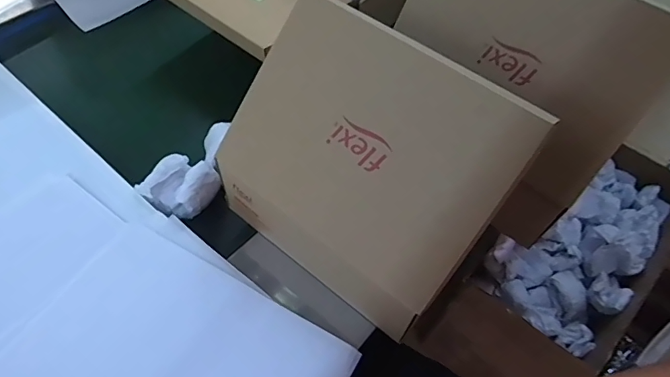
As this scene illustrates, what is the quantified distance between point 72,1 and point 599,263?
1.405m

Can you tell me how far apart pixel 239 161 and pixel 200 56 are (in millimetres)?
580

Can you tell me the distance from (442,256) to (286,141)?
0.239 metres

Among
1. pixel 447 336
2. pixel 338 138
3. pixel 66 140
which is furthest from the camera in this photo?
pixel 447 336

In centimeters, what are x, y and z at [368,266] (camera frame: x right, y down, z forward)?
(4.1, 9.4, 56.3)

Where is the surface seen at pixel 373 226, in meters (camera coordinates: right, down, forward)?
(0.046, 0.046, 0.563)

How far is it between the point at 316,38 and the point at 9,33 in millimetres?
831

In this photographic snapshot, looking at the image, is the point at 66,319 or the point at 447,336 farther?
the point at 447,336

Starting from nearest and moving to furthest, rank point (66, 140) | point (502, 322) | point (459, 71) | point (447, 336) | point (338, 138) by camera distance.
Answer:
point (459, 71) < point (338, 138) < point (66, 140) < point (502, 322) < point (447, 336)

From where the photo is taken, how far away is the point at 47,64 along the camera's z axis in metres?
1.047

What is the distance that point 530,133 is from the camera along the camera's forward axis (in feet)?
1.562

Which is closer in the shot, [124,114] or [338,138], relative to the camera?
[338,138]

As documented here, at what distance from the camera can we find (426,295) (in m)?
0.547

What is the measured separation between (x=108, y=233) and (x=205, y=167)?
17.2 centimetres

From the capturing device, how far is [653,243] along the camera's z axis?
1.202 m

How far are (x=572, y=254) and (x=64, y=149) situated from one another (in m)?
1.165

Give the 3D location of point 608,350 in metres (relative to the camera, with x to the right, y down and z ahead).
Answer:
(0.590, 0.349, 1.009)

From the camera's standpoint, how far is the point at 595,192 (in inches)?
48.83

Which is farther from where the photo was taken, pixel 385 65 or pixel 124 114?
pixel 124 114

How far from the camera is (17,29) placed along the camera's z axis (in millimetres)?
1031

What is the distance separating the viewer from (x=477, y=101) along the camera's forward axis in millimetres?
481

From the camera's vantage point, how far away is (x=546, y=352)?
1.011 m

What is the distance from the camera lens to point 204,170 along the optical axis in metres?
0.746
